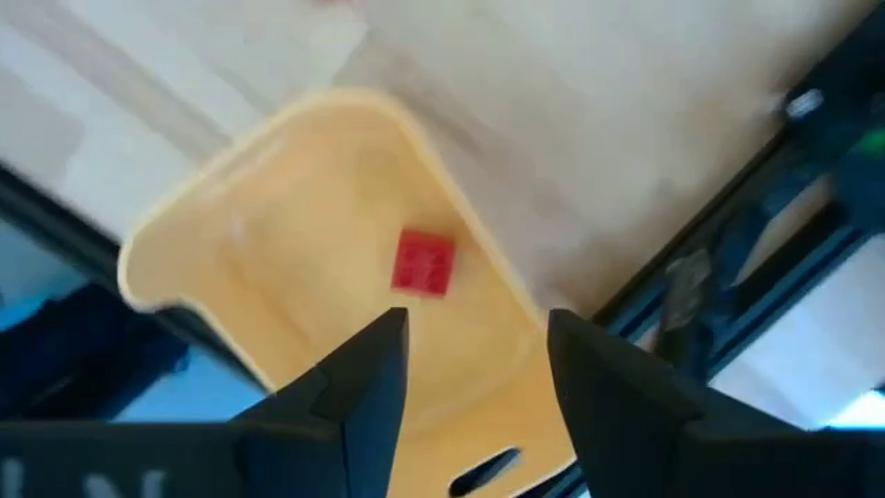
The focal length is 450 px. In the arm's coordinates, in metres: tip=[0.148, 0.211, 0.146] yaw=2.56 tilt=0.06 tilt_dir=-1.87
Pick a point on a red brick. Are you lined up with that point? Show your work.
Red brick: at (421, 263)
Going straight down, the gripper lands at: (462, 199)
Error right in the picture ≈ -0.023 m
Error up in the picture ≈ -0.032 m
Picture right, in the arm's axes = (cos(yaw), sin(yaw)) = (cos(2.56), sin(2.56)) = (-0.836, 0.549)
Picture up, in the arm's axes = (-sin(yaw), cos(yaw)) = (-0.549, -0.836)
Move = error right · picture right + error up · picture up = -0.023 · (-0.836, 0.549) + (-0.032) · (-0.549, -0.836) = (0.037, 0.014) m
New position = tip + move = (0.148, 0.211) + (0.037, 0.014) = (0.185, 0.225) m
Length of the move = √(0.037² + 0.014²) = 0.040 m
Lined up (within 0.02 m)? 0.040 ≥ 0.02, so no
